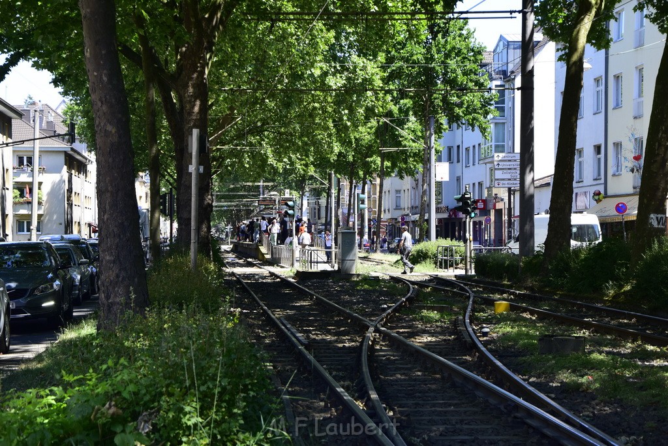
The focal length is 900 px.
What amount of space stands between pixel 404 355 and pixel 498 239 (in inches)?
2428

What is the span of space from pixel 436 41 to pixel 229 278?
21325 millimetres

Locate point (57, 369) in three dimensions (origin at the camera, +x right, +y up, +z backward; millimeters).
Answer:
(-2840, -1498, -9203)

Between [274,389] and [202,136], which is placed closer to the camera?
[274,389]

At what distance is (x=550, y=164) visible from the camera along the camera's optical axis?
6325 cm

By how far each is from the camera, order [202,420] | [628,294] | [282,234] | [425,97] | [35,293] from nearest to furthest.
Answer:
[202,420] < [35,293] < [628,294] < [425,97] < [282,234]

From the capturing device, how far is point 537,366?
10.5 metres

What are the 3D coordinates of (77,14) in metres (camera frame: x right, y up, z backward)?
(-5.40, 4.38, -18.88)

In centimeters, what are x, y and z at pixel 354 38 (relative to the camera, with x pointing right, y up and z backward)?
(77, 688, -3356)

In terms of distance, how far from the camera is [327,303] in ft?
64.4

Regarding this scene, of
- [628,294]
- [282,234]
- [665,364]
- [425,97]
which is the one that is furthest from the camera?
[282,234]

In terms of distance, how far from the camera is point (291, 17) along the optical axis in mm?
30766

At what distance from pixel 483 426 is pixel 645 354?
469 cm

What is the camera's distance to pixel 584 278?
70.5 ft

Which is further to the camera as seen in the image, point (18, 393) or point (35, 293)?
point (35, 293)

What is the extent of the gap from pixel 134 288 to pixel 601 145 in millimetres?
41797

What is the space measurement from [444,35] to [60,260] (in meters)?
34.8

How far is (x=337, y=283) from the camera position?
29.1 m

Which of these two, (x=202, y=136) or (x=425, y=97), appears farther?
(x=425, y=97)

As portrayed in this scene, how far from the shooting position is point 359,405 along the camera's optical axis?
8.13m

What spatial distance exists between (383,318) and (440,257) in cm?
2262

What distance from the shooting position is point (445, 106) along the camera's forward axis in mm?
50156

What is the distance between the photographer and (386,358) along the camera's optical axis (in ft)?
38.0
